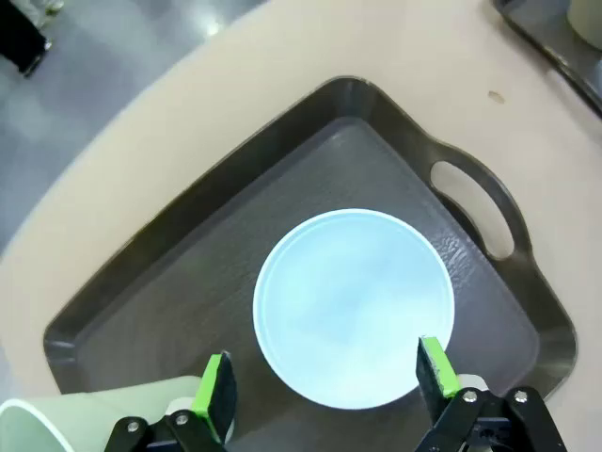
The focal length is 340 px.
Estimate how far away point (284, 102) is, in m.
0.282
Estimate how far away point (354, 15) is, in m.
0.289
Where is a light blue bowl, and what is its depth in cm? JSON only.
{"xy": [353, 305], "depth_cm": 18.6}
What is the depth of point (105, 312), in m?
0.277
